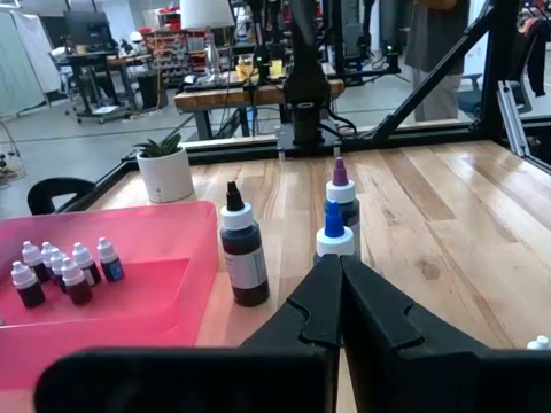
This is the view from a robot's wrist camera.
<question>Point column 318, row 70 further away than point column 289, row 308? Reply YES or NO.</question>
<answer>YES</answer>
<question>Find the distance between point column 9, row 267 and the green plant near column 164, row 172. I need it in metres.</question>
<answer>0.234m</answer>
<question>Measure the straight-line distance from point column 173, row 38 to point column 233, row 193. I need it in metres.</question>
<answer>3.761m</answer>
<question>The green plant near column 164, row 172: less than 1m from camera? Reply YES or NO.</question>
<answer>YES</answer>
